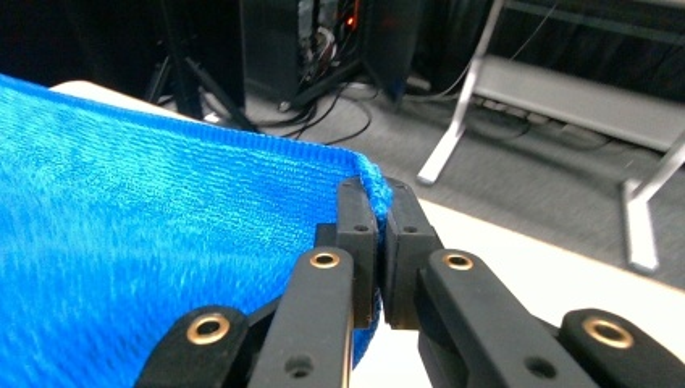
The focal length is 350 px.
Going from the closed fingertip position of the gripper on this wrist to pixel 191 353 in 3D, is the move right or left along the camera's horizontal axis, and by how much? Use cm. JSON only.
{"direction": "left", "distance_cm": 3.1}

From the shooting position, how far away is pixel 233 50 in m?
1.323

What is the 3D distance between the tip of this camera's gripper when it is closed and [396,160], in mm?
1357

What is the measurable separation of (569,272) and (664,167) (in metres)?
1.271

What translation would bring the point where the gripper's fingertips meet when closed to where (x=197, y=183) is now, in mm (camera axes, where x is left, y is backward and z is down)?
(84, -70, -12)

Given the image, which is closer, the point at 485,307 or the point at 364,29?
the point at 485,307

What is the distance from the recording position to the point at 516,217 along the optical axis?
124.9 cm

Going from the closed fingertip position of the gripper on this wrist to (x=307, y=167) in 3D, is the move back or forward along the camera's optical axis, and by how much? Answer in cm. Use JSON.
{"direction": "forward", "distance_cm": 4.8}

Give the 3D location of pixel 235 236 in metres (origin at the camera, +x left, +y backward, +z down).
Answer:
(0.052, -0.171, 0.021)

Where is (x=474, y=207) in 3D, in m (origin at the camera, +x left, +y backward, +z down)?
(-0.479, -1.271, 0.051)

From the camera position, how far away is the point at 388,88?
156.0cm

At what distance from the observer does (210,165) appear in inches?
7.06

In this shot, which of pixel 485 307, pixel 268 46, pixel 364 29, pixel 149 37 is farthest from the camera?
pixel 364 29

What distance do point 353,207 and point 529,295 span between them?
10.48 inches

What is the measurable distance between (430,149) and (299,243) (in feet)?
4.666

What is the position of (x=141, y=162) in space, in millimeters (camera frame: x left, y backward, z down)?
(108, -188, -17)

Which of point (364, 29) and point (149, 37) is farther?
point (364, 29)

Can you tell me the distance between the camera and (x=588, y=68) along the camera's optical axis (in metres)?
1.475

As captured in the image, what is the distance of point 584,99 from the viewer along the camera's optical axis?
4.065ft

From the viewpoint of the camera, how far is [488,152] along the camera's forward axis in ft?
4.984

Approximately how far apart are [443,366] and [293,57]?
1509 mm

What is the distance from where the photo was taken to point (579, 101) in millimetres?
1251

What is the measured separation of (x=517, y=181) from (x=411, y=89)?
75.9 centimetres

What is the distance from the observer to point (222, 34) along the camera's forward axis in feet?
4.136

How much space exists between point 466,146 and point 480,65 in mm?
353

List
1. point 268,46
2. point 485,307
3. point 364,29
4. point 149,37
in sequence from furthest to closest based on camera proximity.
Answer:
point 364,29
point 268,46
point 149,37
point 485,307

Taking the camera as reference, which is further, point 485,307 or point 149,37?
point 149,37
